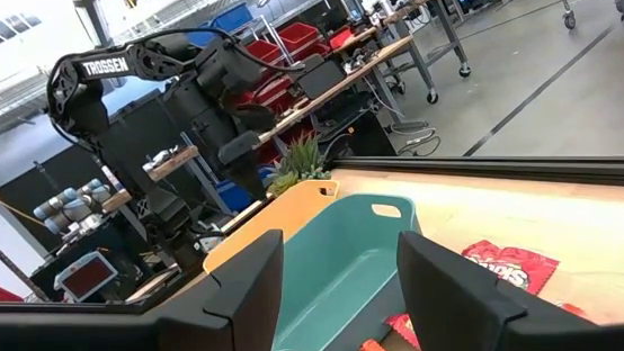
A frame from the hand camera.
Q1. Where along the depth axis is the spot at [510, 218], counting from the camera (centimetres)? Round it. Reply in plain English.
A1. Roughly 37 cm from the viewpoint.

Q2. How far is the spot at [422, 95] from me, looking through this camera (centimetres)? Round it. Reply in plain English.
A2. I'd estimate 429 cm.

Q3. What's the distance from my viewpoint to the spot at [60, 34] (centimetres)? Round it. Reply in plain English.
A3. 353 cm.

Q4. what is distance of the spot at [192, 95] to the camera
(in centimetres) Round it. Reply in plain English.
A4. Looks like 52 cm.

Q5. Estimate depth: the spot at [444, 284]. (in centimetres) Round it. Reply in plain English.
A5. Estimated at 8 cm.

Q6. the depth at the spot at [438, 159] (centimetres)? Round it. Reply in plain English.
A6. Depth: 55 cm.

